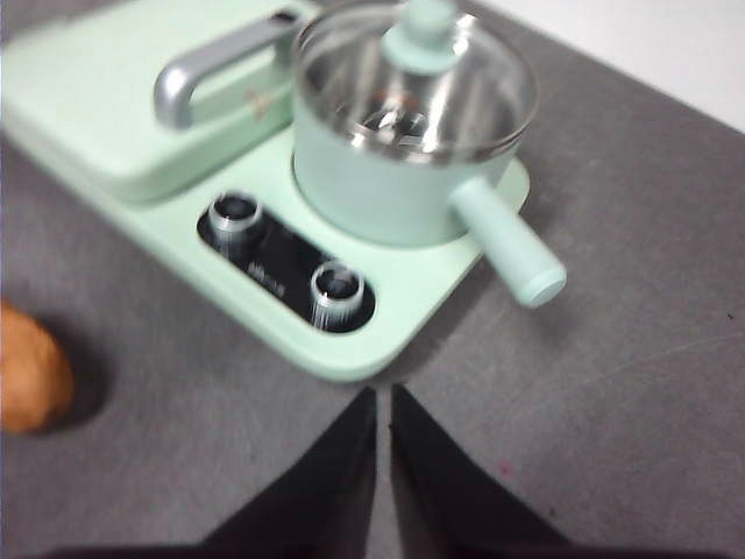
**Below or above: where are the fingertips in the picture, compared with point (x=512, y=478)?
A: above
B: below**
A: above

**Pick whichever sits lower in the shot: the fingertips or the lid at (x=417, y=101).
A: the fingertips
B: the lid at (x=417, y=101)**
A: the fingertips

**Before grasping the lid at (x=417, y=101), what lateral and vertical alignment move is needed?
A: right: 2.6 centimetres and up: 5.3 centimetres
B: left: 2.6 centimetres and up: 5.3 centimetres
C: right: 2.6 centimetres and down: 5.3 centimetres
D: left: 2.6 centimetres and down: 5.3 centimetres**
A: right: 2.6 centimetres and up: 5.3 centimetres

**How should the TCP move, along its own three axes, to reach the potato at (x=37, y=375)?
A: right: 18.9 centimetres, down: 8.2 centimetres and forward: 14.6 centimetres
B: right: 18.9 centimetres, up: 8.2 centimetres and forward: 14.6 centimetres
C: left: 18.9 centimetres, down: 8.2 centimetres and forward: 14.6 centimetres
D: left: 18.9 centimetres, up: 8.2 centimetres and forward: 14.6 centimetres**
C: left: 18.9 centimetres, down: 8.2 centimetres and forward: 14.6 centimetres

